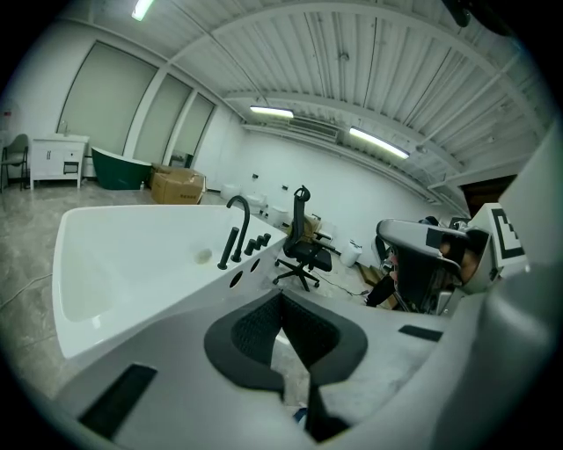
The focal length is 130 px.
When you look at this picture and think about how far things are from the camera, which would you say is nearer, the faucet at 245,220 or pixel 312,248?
The faucet at 245,220
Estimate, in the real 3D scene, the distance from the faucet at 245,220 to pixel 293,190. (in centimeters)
About 355 cm
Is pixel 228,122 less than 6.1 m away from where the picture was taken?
Yes
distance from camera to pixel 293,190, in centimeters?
About 393 cm
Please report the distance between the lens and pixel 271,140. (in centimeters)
About 399 cm
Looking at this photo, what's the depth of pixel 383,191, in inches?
About 121 in
